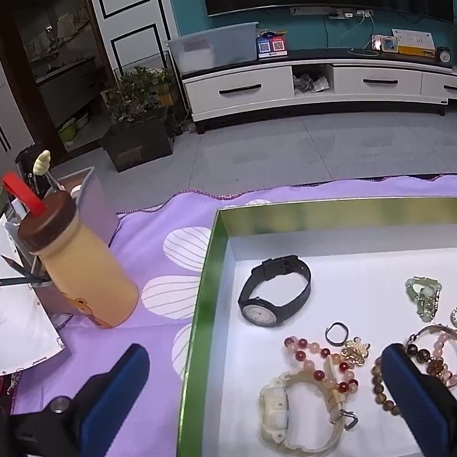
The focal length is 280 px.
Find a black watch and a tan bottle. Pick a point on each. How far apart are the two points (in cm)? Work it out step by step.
Black watch: pixel (259, 312), depth ≈ 23.4 cm
Tan bottle: pixel (82, 268), depth ≈ 21.8 cm
Difference in the image plane ≈ 16.3 cm
Depth difference = 23.4 − 21.8 = 1.6 cm
Distance = √(difference in the image plane² + depth difference²) = √(16.3² + 1.6²) = 16.4 cm
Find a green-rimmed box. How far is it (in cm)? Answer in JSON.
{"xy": [362, 247], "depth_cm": 27.7}
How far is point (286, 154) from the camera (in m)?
1.297
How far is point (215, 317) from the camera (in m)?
0.219
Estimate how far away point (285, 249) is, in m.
0.282
